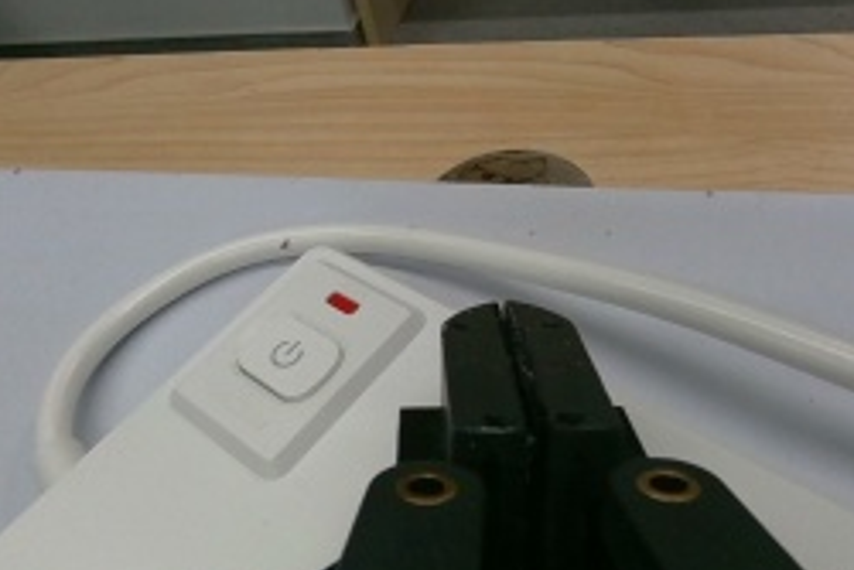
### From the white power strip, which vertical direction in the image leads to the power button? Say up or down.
up

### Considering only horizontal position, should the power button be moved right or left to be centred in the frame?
right

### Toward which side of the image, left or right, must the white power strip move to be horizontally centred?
right

